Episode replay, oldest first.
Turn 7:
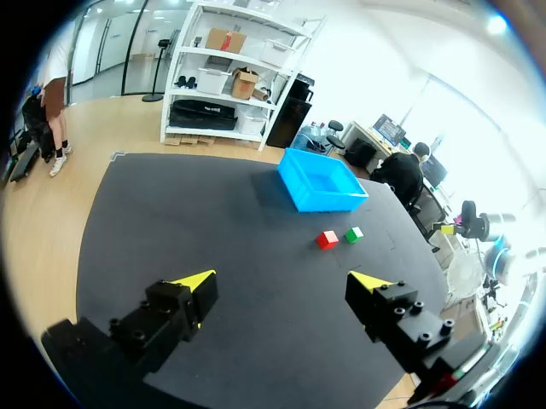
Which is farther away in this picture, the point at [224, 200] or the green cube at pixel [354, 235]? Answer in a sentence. In terms of distance to the camera, between the point at [224, 200] and the green cube at pixel [354, 235] the larger belongs to the green cube at pixel [354, 235].
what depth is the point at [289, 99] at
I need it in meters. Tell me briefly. The camera depth at the point at [289, 99] is 1.724 metres.
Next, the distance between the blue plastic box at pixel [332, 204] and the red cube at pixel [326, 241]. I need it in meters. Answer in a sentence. The distance from the blue plastic box at pixel [332, 204] to the red cube at pixel [326, 241] is 0.122 metres.
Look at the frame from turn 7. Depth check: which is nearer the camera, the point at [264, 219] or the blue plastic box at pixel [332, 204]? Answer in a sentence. Looking at the point at [264, 219] and the blue plastic box at pixel [332, 204], what sits nearer the lens is the point at [264, 219].
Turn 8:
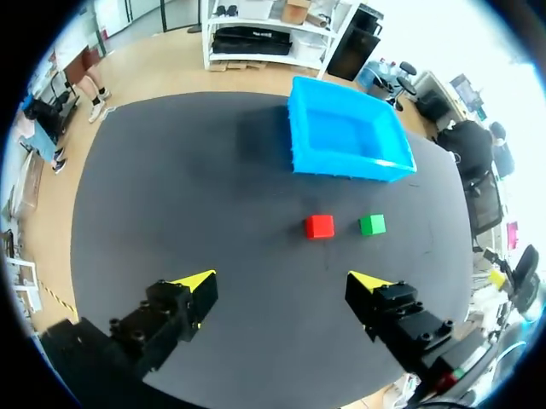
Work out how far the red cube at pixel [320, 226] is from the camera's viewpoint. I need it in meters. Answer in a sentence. From the lens, the red cube at pixel [320, 226] is about 0.237 metres away.
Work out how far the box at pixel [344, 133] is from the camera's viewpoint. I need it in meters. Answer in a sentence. From where the picture was taken, the box at pixel [344, 133] is about 0.320 metres away.
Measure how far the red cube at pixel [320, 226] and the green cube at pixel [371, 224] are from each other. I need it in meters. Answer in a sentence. The 3D distance between the red cube at pixel [320, 226] and the green cube at pixel [371, 224] comes to 0.089 metres.
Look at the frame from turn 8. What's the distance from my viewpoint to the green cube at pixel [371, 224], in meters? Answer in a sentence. Relative to the camera, the green cube at pixel [371, 224] sits at a depth of 0.253 metres.
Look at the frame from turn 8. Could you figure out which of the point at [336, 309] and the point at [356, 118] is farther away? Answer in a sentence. Of the pair the point at [336, 309] and the point at [356, 118], the one farther out is the point at [356, 118].
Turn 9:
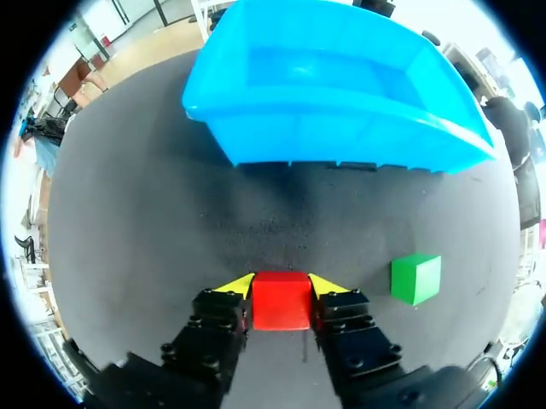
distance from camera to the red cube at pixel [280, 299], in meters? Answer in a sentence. Seen from the camera, the red cube at pixel [280, 299] lies at a depth of 0.082 metres.
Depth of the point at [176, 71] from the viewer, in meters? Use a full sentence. The distance between the camera and the point at [176, 71] comes out to 0.140 metres.
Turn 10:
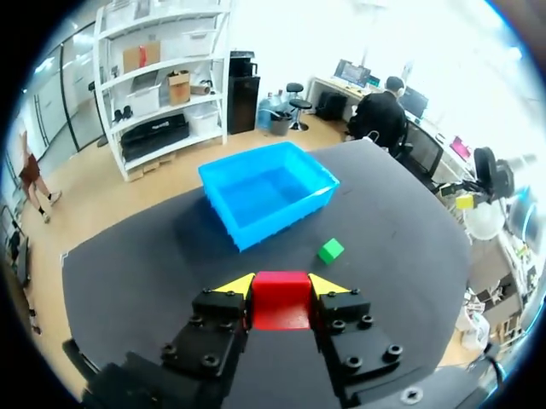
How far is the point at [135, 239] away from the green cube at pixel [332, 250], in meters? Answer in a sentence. The straight-line distance between the point at [135, 239] and the green cube at pixel [332, 250] is 0.372 metres.
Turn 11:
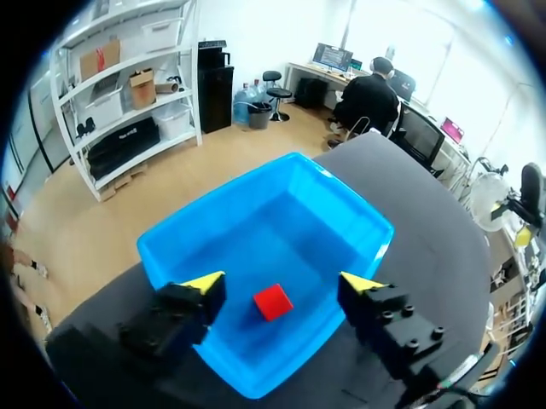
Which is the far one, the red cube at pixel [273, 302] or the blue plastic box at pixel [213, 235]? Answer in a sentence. Between the red cube at pixel [273, 302] and the blue plastic box at pixel [213, 235], the more distant from the lens is the blue plastic box.
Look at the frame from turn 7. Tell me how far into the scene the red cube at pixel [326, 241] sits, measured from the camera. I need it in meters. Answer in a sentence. The distance between the lens and the red cube at pixel [326, 241] is 0.360 metres.
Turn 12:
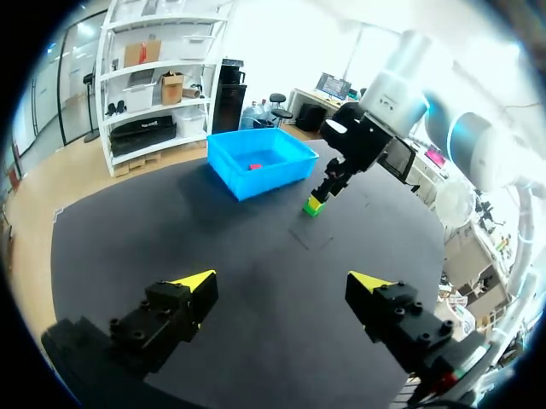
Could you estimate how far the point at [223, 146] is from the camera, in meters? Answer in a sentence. The distance from the camera to the point at [223, 146] is 0.404 metres.
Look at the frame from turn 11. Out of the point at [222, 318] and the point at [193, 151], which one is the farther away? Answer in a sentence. Comparing how far the point at [222, 318] and the point at [193, 151] are from the camera, the farther is the point at [193, 151].
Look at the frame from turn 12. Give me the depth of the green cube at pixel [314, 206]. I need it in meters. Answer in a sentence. The green cube at pixel [314, 206] appears at a camera distance of 0.361 metres.
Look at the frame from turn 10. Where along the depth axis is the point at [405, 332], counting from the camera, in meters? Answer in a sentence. The point at [405, 332] appears at a camera distance of 0.217 metres.
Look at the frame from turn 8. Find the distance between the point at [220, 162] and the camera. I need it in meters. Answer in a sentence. The camera is separated from the point at [220, 162] by 0.260 metres.
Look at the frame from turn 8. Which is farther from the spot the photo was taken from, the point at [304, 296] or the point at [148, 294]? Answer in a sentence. Out of the point at [304, 296] and the point at [148, 294], the one further from the camera is the point at [304, 296].
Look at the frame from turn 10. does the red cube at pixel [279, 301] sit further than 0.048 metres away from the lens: yes
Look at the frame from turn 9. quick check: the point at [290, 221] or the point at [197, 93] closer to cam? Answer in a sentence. Comparing how far the point at [290, 221] and the point at [197, 93] are from the camera, the nearer is the point at [197, 93].
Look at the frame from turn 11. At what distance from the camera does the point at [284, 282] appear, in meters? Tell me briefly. The point at [284, 282] sits 0.195 metres from the camera.
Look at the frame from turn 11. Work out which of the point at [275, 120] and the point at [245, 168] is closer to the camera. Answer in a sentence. Of the point at [275, 120] and the point at [245, 168], the lower depth value goes to the point at [245, 168].
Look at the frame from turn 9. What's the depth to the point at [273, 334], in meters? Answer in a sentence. The point at [273, 334] has a depth from the camera of 0.102 metres.
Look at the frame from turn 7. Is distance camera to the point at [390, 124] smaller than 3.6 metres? yes
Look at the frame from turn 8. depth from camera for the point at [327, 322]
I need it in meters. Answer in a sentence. From the lens, the point at [327, 322] is about 0.229 metres away.
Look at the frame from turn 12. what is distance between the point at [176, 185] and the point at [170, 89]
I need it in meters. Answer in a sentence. In the real scene, the point at [176, 185] and the point at [170, 89] are separated by 1.336 metres, point to point.
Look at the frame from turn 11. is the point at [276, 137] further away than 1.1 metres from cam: yes
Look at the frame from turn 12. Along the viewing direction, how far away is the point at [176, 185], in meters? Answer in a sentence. The point at [176, 185] has a depth from the camera of 0.333 metres.
